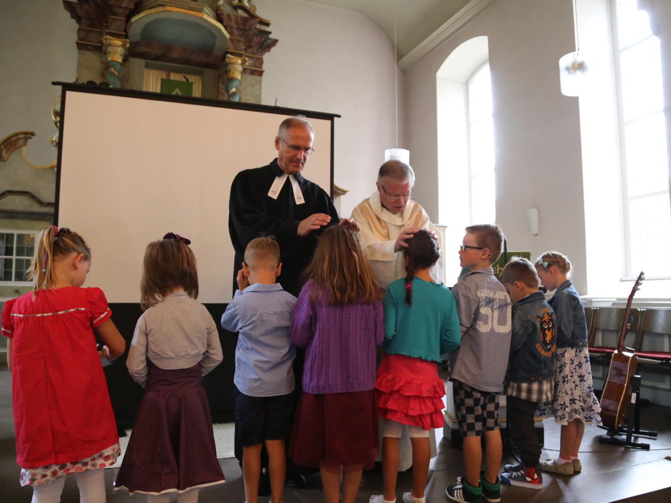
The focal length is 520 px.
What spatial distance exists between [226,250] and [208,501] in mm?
2274

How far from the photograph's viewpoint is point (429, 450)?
7.51 feet

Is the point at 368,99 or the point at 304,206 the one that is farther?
the point at 368,99

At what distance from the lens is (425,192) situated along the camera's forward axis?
9710mm

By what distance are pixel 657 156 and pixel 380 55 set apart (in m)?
5.83

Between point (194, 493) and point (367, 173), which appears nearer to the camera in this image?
point (194, 493)

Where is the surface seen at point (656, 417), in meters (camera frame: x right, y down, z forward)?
(2.68, 1.38, 4.27)

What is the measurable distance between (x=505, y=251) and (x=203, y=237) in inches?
94.4

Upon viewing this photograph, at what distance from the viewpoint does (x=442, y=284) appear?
2.41 meters

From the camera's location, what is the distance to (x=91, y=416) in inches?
78.0

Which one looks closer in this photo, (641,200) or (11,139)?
(641,200)

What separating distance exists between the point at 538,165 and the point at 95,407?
6.40 metres

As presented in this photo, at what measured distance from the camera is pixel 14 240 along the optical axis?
7634 millimetres

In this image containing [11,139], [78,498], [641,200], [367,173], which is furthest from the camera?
[367,173]

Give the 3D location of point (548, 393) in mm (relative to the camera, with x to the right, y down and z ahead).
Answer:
(1091, 729, 2631)

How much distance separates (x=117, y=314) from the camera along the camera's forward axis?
13.0 ft

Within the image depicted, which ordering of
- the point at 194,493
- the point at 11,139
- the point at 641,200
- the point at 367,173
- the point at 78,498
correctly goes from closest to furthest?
the point at 194,493, the point at 78,498, the point at 641,200, the point at 11,139, the point at 367,173

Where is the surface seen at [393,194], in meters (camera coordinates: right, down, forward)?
(0.31, -0.30, 2.72)

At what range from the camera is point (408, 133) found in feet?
33.8

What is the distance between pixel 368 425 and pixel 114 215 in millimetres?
2798

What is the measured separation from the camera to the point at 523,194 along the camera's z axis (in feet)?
23.5

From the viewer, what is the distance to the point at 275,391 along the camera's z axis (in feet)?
7.32

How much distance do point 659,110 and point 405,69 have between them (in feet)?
17.9
